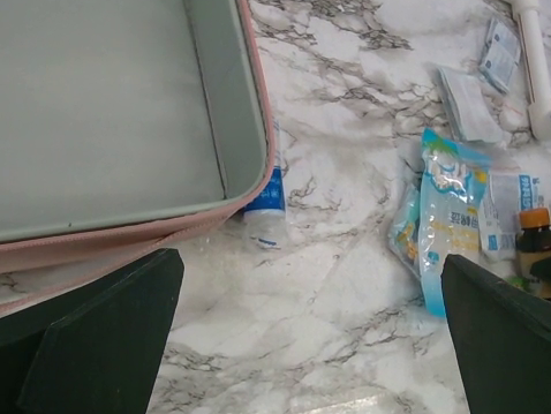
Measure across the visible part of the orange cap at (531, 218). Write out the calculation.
Physical span ≈ 2.8 cm
Opposite edges: (520, 220), (549, 216)
Span in pixels = √((549 − 520)² + (220 − 216)²) = 29 px
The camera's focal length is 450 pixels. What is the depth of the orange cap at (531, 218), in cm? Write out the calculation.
Depth = focal length × physical span ÷ span in pixels = 450 × 2.8 ÷ 29 = 43.4 cm
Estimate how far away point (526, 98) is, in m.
0.57
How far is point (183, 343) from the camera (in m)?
0.30
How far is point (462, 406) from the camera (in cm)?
41.2
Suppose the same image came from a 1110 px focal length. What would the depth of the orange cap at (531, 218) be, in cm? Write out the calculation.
Depth = focal length × physical span ÷ span in pixels = 1110 × 2.8 ÷ 29 = 107.2 cm
